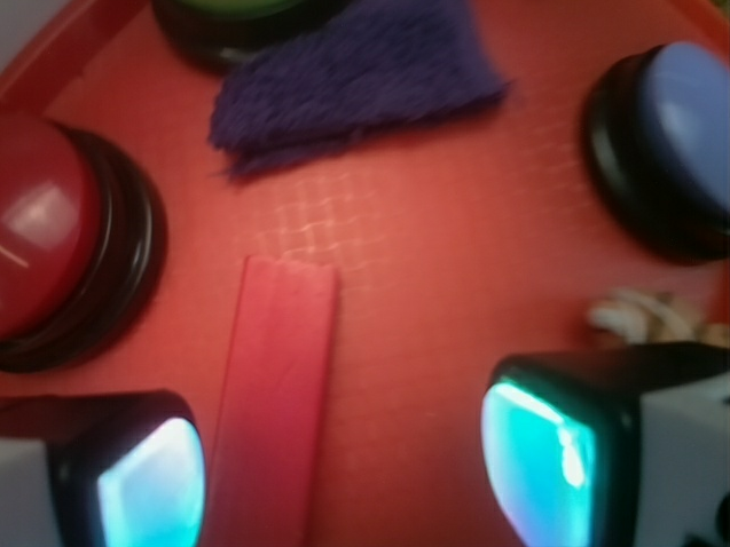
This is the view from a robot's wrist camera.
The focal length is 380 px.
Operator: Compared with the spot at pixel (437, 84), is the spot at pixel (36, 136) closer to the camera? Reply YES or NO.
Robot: YES
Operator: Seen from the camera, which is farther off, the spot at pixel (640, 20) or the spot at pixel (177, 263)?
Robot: spot at pixel (640, 20)
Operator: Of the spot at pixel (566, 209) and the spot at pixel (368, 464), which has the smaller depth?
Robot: spot at pixel (368, 464)
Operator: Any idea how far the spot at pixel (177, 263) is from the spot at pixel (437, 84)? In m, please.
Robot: 0.111
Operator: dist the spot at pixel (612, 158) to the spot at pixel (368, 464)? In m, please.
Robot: 0.133
